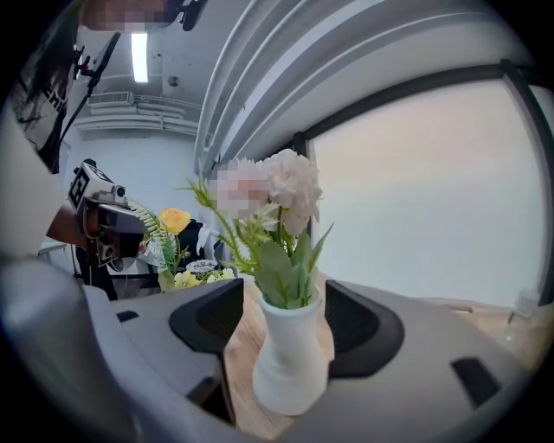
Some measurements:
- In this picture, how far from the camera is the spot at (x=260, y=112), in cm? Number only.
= 102.1
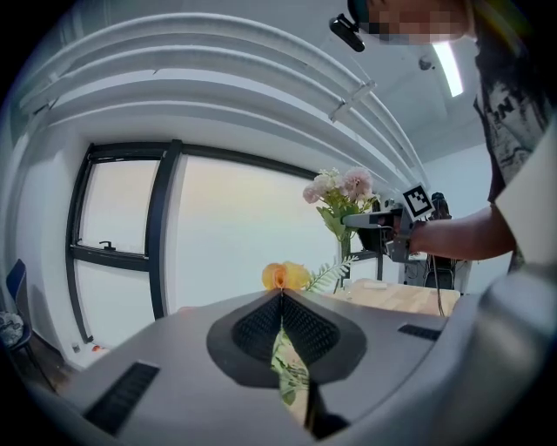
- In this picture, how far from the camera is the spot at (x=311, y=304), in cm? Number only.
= 8.0
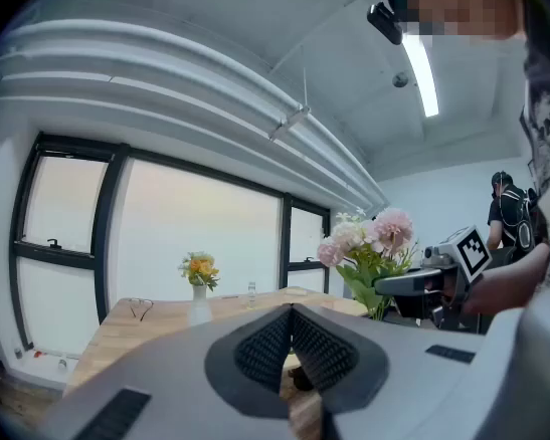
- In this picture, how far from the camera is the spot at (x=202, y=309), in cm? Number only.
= 49.4
